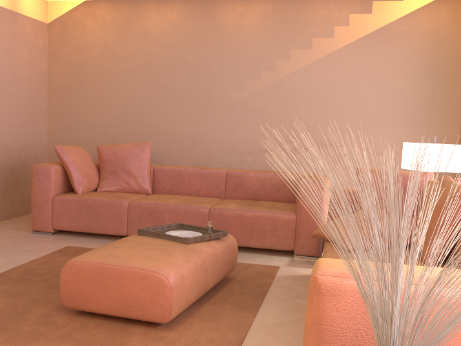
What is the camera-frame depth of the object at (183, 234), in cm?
374.8
